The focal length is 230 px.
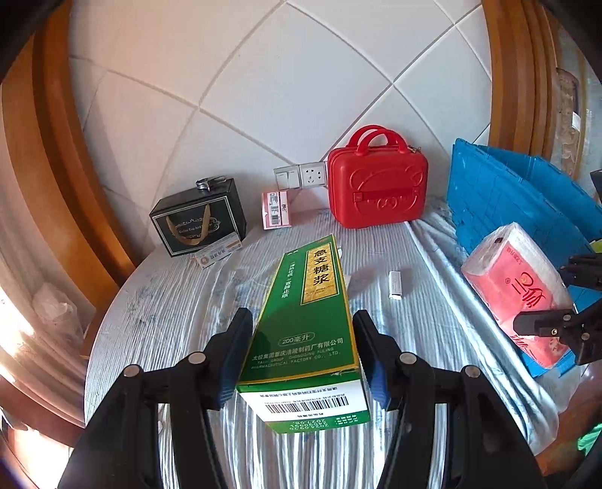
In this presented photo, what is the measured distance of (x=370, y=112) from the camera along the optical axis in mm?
596

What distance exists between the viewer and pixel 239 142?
622 mm

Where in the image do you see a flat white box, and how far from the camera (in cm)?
(218, 252), 65.3 cm

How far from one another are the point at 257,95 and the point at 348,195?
39.0 centimetres

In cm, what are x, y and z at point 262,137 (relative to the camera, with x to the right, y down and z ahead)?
(-11.2, -34.9, 62.0)

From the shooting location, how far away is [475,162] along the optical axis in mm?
387

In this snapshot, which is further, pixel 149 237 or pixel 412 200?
pixel 149 237

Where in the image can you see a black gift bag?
(199, 222)

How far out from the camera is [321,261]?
0.174 metres

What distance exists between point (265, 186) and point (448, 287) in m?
0.613

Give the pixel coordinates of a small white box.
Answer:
[395, 285]

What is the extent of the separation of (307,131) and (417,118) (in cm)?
38.3

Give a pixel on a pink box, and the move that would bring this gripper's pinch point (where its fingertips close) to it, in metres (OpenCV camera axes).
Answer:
[277,209], offset (-0.071, -0.174, 0.570)

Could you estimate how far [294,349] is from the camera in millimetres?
97

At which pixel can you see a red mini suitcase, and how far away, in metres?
[376, 188], 0.587 metres

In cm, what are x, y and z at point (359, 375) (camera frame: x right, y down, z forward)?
(2.2, 4.5, 7.5)

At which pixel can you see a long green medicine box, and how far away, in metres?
(309, 324), 0.110 metres

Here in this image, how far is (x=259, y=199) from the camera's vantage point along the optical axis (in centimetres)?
75.1

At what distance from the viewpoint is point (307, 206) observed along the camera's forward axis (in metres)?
0.784

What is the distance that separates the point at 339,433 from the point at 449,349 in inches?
10.46

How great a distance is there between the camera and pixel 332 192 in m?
0.638

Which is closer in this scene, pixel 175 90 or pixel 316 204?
pixel 175 90

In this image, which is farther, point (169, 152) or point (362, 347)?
point (169, 152)
